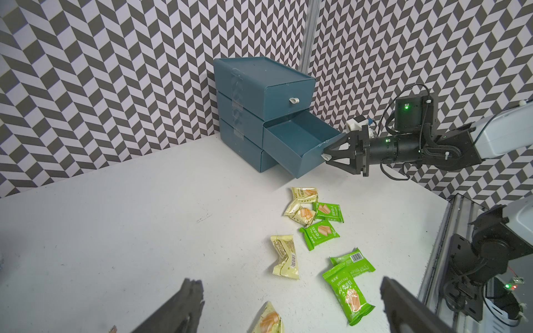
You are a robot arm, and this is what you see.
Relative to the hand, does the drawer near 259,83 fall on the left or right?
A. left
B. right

A.

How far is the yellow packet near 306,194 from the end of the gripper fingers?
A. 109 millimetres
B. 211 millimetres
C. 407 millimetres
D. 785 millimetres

C.

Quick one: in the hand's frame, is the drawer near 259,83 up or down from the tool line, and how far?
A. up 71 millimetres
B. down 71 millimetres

A.

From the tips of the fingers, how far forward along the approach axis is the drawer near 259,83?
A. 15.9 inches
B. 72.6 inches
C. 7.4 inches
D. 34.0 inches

A.

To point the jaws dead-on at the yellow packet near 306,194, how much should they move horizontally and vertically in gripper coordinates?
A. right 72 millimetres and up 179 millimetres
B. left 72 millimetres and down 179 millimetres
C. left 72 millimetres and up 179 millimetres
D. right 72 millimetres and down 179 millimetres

D.

